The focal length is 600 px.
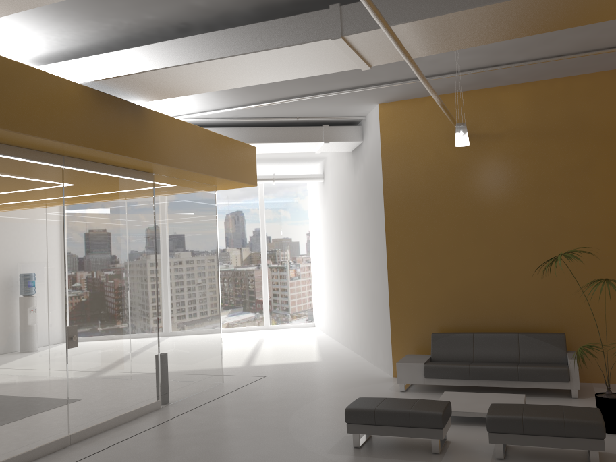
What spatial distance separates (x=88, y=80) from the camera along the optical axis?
6.66 metres

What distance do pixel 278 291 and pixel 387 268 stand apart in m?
8.17

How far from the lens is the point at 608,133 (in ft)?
28.4

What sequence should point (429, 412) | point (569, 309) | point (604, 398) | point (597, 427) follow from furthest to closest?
point (569, 309)
point (604, 398)
point (429, 412)
point (597, 427)

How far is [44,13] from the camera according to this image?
589 centimetres

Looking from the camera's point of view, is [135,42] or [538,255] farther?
[538,255]

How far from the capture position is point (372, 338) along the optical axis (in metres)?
11.0

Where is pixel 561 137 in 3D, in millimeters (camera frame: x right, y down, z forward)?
(3766, -1393, 8893)

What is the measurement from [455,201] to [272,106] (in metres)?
3.32

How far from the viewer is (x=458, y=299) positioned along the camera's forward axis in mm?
9378

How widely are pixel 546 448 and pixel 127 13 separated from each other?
5.98 m

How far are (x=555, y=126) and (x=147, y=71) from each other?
5984mm

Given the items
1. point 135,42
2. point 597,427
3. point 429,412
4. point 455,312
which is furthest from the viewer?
point 455,312

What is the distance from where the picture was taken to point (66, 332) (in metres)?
6.80

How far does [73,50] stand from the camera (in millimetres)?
6893

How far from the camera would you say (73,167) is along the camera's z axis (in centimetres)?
703

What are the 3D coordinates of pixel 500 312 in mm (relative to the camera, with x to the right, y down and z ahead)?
(2939, 1243, 9139)

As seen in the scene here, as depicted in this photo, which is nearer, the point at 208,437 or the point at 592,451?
the point at 592,451

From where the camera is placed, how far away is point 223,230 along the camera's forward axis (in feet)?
57.3

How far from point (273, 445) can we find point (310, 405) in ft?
5.81

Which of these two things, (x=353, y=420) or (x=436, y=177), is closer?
(x=353, y=420)

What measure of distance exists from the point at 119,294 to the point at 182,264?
149 centimetres

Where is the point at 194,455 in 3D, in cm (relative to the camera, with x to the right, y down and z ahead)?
(-116, 231, 616)
